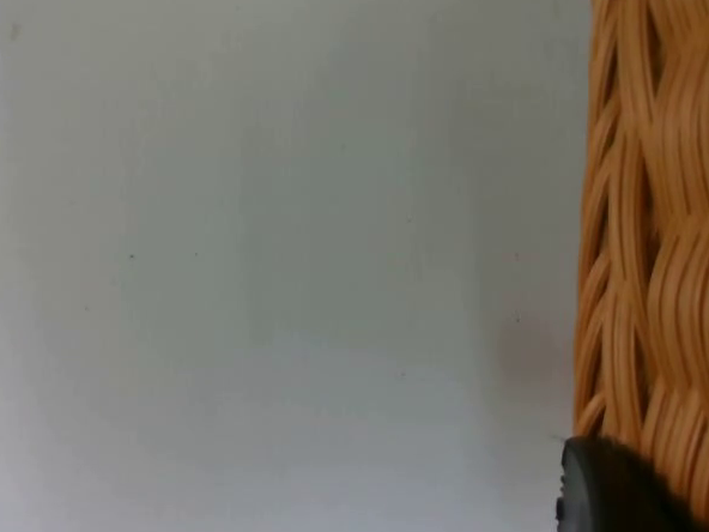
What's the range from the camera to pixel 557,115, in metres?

0.283 metres

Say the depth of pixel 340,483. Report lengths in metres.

0.248 metres

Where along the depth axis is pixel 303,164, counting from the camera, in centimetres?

24.3 centimetres

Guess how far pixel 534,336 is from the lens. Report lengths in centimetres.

27.9 centimetres

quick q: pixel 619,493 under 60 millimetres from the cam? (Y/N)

N

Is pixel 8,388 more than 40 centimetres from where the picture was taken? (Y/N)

N

